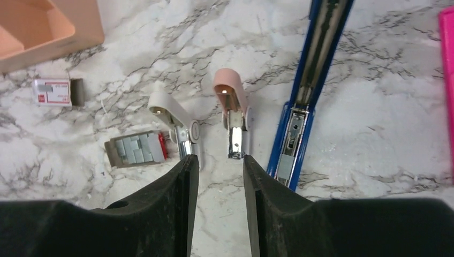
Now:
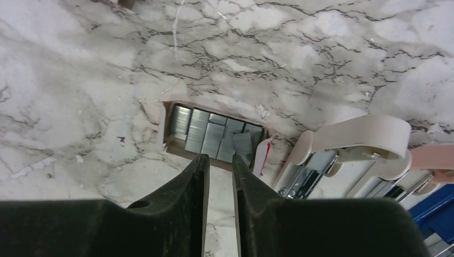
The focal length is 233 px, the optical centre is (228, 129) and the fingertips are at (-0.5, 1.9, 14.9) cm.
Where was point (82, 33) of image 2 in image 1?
[71, 127]
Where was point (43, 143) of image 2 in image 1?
[72, 194]
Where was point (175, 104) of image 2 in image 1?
[114, 140]
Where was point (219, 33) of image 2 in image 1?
[119, 97]
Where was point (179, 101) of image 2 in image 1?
[115, 137]
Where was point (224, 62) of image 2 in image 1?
[127, 109]
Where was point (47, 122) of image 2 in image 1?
[70, 180]
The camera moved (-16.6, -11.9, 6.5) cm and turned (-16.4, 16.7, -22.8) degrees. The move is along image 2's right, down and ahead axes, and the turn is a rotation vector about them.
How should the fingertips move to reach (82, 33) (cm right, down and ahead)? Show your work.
In image 1: (71, 127)
Lens distortion: small
Corrected for the turn = (71, 127) rotated by (16.4, -16.7, 22.8) degrees = (-44, -60)
Shift in x = -44 - 82 = -126 px
Pixels from centre = -44 - 228 = -272 px
Depth = (focal length × move right - pixels from centre × move ahead) / shift = (233 × (-16.6) - (-272) × 6.5) / (-126) = (-3867.8 - (-1768)) / (-126) = -2099.8 / (-126) = 16.7 cm
Right of the camera ≈ -10.6 cm
Down from the camera ≈ -7.0 cm
Offset = (right, down, depth) - fingertips = (-10.6, -7.0, 16.7) - (-0.5, 1.9, 14.9) = (-10.1, -8.9, 1.8) cm
Would closing now pinch that exact spot? no
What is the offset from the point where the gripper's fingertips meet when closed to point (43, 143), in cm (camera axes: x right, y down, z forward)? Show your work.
In image 1: (72, 194)
Lens distortion: small
Corrected for the turn = (72, 194) rotated by (16.4, -16.7, 22.8) degrees = (-57, 35)
Shift in y = 35 - 143 = -108 px
Pixels from centre = 35 - 129 = -94 px
Depth = (focal length × move down - pixels from centre × move ahead) / shift = (233 × (-11.9) - (-94) × 6.5) / (-108) = (-2772.7 - (-611)) / (-108) = -2161.7 / (-108) = 20.0 cm
Right of the camera ≈ -16.1 cm
Down from the camera ≈ 1.2 cm
Offset = (right, down, depth) - fingertips = (-16.1, 1.2, 20.0) - (-0.5, 1.9, 14.9) = (-15.6, -0.7, 5.1) cm
Would closing now pinch that exact spot? no
